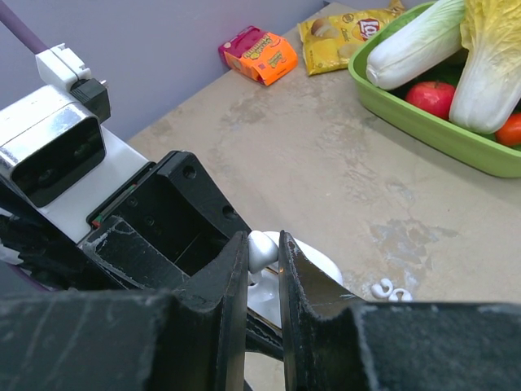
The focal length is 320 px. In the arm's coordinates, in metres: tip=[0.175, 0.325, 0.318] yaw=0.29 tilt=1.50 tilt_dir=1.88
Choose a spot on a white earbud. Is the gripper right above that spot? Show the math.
White earbud: pixel (405, 297)
Going straight down, the gripper lands at: (263, 238)
Gap right in the image ≈ 0.035 m
Gap up in the image ≈ -0.062 m
Image right, in the arm's axes = (cos(yaw), sin(yaw)) = (cos(0.29), sin(0.29)) = (0.958, 0.286)
Image up, in the arm's axes = (-sin(yaw), cos(yaw)) = (-0.286, 0.958)
Move = gap right × image right + gap up × image up = 0.035 × (0.958, 0.286) + (-0.062) × (-0.286, 0.958) = (0.051, -0.049) m
New position = tip + move = (0.175, 0.325) + (0.051, -0.049) = (0.226, 0.276) m
Length of the move = √(0.051² + (-0.049)²) = 0.071 m
Lined up (within 0.02 m)? 0.071 ≥ 0.02, so no
